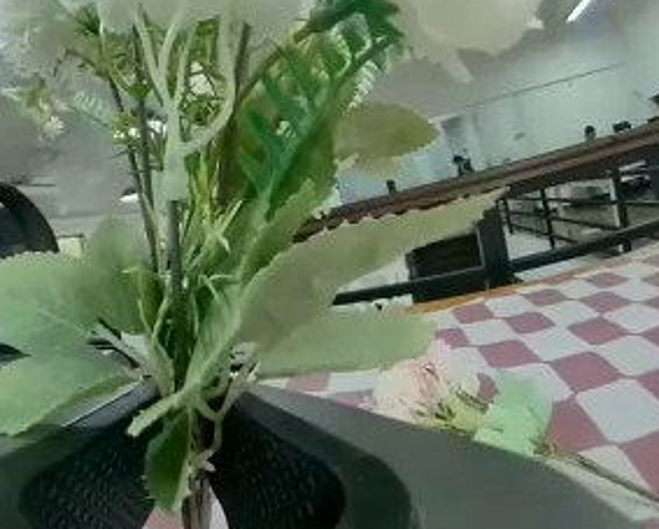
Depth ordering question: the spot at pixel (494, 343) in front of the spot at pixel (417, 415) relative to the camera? No.
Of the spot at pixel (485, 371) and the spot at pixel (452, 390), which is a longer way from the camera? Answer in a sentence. Given the spot at pixel (485, 371) and the spot at pixel (452, 390), the farther one from the lens is the spot at pixel (485, 371).
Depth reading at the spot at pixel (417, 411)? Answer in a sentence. Judging by eye, the spot at pixel (417, 411) is 13.5 inches from the camera.
